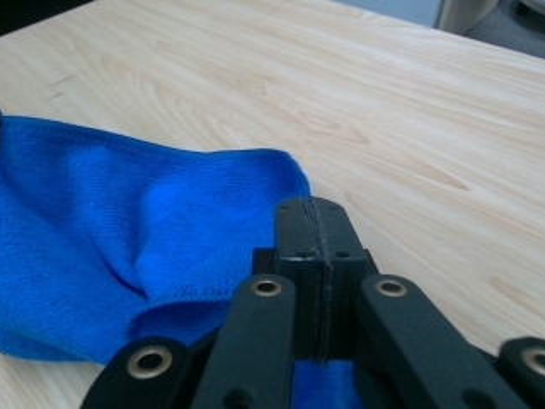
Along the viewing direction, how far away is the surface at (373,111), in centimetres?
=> around 28.6 centimetres
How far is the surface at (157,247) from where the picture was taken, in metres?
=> around 0.197 metres
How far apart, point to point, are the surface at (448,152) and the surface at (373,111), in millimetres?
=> around 65 millimetres
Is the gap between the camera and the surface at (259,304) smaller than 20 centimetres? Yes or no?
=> yes
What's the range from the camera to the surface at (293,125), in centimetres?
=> around 28.0 centimetres
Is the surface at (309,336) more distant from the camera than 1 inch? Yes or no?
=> yes
